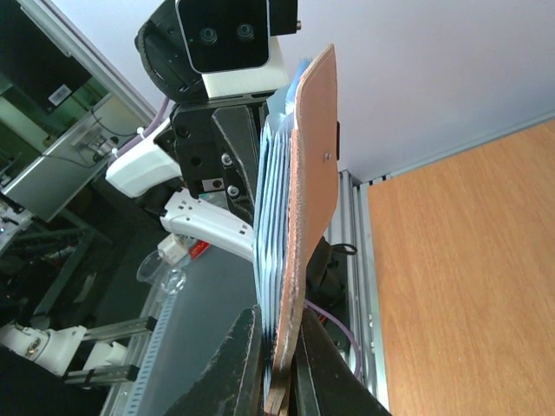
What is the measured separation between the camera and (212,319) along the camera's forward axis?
72.1 cm

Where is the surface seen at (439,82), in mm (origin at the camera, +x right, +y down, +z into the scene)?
(297, -223, 613)

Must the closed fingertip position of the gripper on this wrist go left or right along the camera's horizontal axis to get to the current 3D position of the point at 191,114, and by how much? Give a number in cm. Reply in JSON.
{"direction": "left", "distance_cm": 4.7}

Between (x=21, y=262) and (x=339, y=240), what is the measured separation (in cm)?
364.4

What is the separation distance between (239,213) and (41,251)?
3.96m

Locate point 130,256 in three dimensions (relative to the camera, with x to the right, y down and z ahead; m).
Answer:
(-1.270, 0.452, 2.987)

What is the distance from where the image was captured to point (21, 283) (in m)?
2.95

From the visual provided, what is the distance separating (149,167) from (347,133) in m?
0.45

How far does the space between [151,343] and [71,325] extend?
7.873 feet

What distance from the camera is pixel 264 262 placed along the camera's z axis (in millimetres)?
90

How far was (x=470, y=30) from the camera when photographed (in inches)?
21.51

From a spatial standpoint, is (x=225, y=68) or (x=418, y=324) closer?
(x=225, y=68)

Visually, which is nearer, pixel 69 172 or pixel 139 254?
pixel 69 172

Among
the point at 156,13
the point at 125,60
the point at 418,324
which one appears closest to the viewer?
the point at 156,13

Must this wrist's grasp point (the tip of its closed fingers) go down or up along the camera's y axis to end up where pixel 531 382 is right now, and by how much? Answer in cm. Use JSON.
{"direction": "down", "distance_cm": 15.9}

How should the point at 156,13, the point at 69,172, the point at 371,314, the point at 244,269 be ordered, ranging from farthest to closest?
the point at 69,172 > the point at 244,269 > the point at 371,314 > the point at 156,13

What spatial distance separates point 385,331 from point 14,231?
3.34 m

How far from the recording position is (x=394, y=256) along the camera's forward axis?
57.1 cm

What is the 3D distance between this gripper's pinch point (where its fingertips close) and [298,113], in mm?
66

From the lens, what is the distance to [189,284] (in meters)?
0.85

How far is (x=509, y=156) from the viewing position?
1.863ft

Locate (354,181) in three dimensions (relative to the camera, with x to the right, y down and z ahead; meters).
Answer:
(0.182, -0.055, 0.786)

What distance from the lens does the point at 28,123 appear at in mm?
3538

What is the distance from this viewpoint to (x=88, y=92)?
0.80m

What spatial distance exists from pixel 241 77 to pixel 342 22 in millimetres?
459

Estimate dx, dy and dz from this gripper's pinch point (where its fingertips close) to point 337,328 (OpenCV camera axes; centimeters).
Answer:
(9.7, 15.8, 43.5)

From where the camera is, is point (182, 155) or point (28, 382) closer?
point (182, 155)
